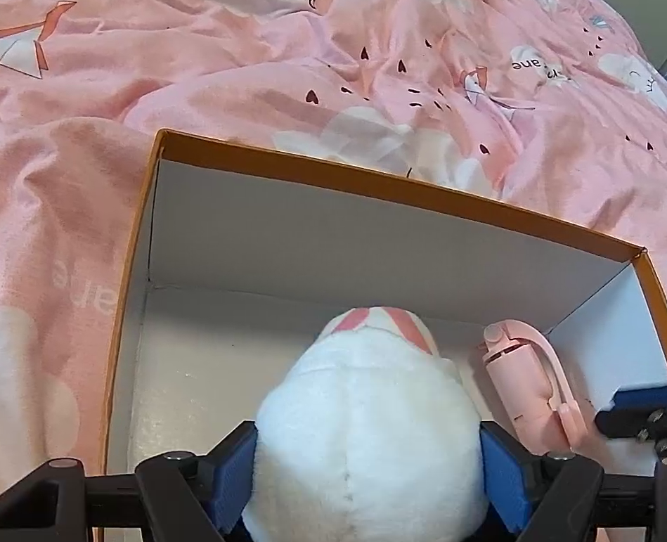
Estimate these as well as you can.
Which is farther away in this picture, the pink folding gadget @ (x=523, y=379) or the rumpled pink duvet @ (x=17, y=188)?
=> The pink folding gadget, by depth.
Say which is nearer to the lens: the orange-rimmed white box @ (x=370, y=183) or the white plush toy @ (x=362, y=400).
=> I'd say the white plush toy.
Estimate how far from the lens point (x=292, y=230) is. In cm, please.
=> The depth is 27.6 centimeters.
